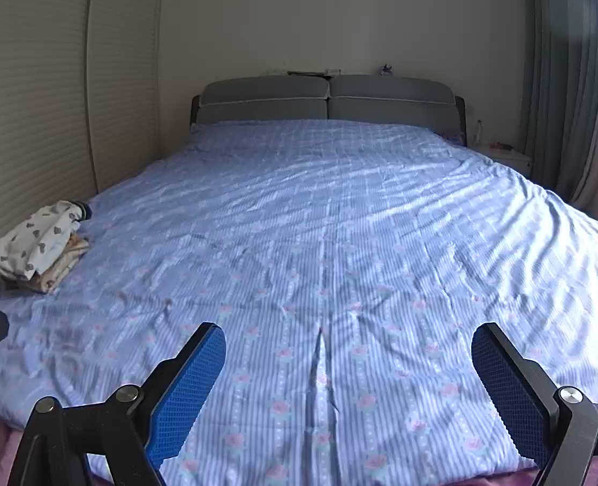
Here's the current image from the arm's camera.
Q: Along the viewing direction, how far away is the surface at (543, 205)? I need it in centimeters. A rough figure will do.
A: Roughly 83 cm
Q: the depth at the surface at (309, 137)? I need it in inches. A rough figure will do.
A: Roughly 65 in
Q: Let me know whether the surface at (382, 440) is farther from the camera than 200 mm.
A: Yes
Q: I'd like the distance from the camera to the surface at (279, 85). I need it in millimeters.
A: Roughly 2038 mm
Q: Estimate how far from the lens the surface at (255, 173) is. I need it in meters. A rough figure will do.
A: Roughly 1.15 m
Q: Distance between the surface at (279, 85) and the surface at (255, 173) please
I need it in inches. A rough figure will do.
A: Roughly 47 in
